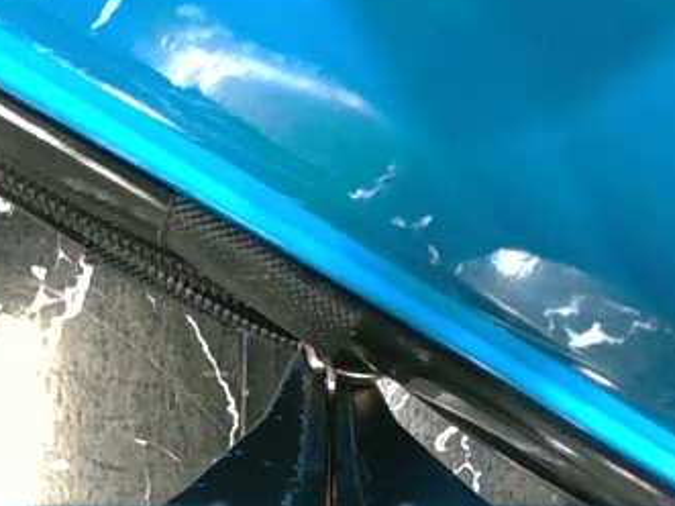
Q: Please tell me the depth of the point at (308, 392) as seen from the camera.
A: 122 mm
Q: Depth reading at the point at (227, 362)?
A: 259 mm
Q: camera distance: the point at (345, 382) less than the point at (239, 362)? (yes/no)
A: yes
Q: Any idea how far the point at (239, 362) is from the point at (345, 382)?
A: 139 mm
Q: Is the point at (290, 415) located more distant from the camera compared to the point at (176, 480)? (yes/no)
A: no
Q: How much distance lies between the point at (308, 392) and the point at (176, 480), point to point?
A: 152 mm
